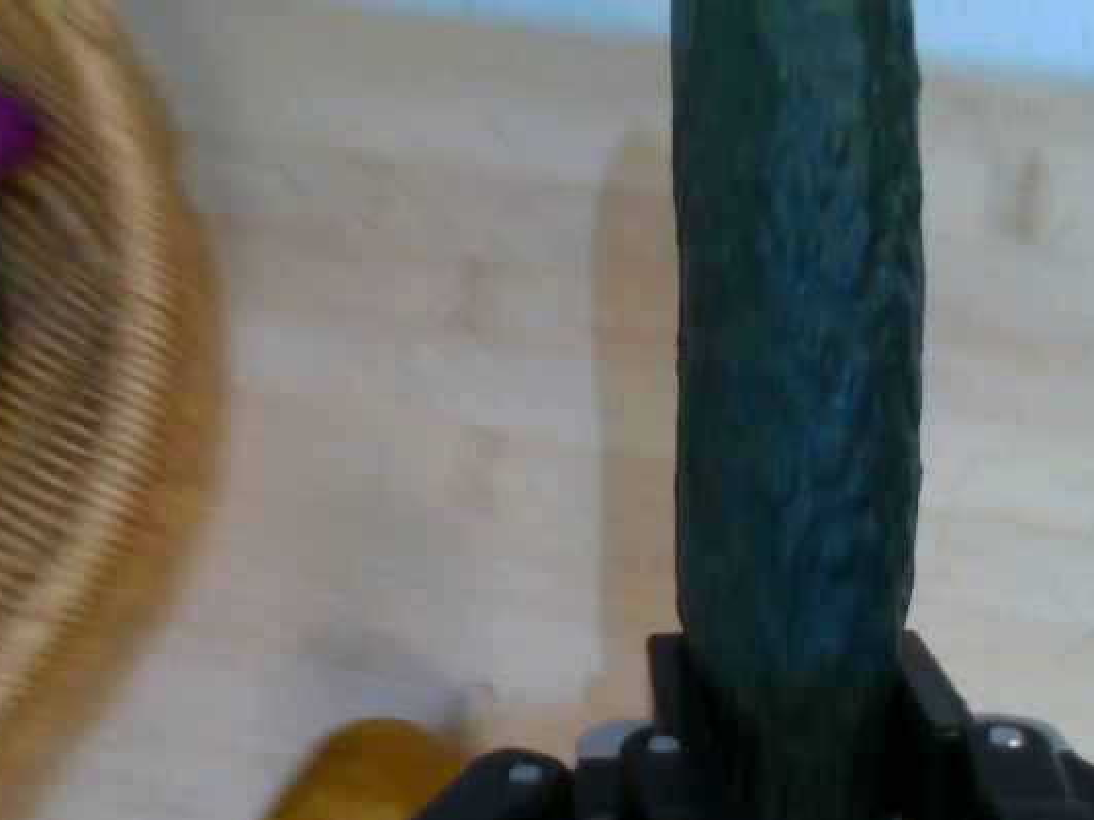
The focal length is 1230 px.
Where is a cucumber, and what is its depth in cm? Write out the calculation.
Position in the image: (796, 162)
Edge pixels: (678, 449), (919, 447)
Span in the image = √((919 - 678)² + (449 - 447)²) = 241 px
Physical span ≈ 3.1 cm
Distance from the camera = focal length × physical span / span in the image = 1230 × 3.1 / 241 = 15.8 cm
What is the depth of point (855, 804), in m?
0.162
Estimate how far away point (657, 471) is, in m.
0.328
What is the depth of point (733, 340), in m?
0.154
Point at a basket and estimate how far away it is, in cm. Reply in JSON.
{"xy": [48, 516], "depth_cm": 34.7}
